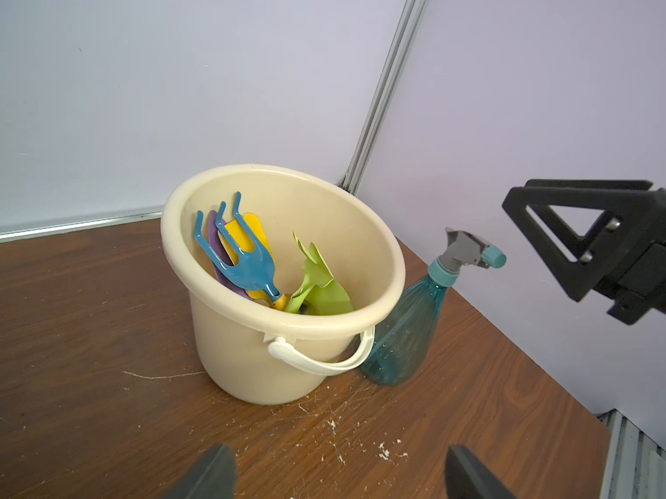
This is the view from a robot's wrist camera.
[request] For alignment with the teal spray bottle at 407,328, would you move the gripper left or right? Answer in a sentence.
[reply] Measured against the claw, the teal spray bottle at 407,328 lies right.
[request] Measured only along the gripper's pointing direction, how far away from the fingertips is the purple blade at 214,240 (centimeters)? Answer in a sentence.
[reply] Looking down the gripper's axis, the fingertips are behind the purple blade at 214,240 by 20.1 centimeters.
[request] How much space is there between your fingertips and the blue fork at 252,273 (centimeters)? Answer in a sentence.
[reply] The separation between the fingertips and the blue fork at 252,273 measures 23.3 centimeters.
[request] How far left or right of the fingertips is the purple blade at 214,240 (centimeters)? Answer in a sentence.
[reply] The side offset from the fingertips to the purple blade at 214,240 works out to 11.4 centimeters to the left.
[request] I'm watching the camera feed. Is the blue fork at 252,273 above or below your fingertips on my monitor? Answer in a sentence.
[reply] The blue fork at 252,273 appears above the fingertips in the photo.
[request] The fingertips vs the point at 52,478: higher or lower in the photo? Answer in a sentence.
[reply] The fingertips are higher in the photo.
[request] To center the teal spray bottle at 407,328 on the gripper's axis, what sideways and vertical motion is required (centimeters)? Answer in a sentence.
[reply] In gripper coordinates, pointing the fingers straight at the teal spray bottle at 407,328 calls for a shift of 8.4 centimeters to the right and 11.6 centimeters down.
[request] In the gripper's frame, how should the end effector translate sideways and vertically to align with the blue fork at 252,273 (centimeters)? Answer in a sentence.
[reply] The sideways and vertical offset from the gripper's axis to the blue fork at 252,273 is 8.5 centimeters to the left and 4.5 centimeters down.
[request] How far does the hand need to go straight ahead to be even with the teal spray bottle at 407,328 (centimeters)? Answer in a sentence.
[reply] In the gripper's forward direction, the gap from the tips to the teal spray bottle at 407,328 measures 22.3 centimeters.
